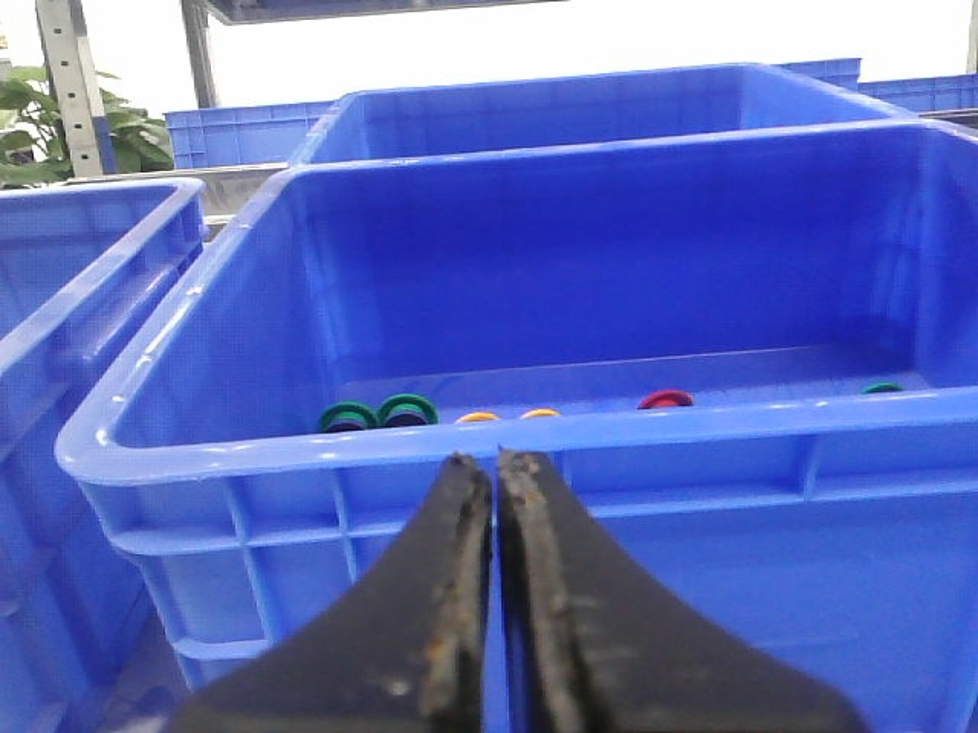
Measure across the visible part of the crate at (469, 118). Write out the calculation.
True size ≈ 42.6 cm
Edges: (313, 130), (845, 90)
Apparent size = √((845 − 313)² + (130 − 90)²) = 534 px
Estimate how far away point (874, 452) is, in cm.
21.3
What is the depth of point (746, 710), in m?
0.052
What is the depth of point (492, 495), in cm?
11.2
